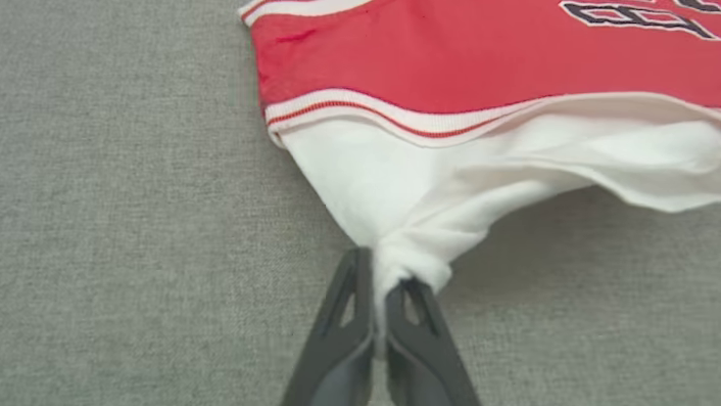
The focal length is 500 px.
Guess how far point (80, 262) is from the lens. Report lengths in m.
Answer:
Approximately 0.157 m
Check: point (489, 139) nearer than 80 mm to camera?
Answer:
No
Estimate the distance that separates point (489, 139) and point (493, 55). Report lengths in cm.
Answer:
Approximately 6.0 cm
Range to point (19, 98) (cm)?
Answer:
Approximately 19.4 cm
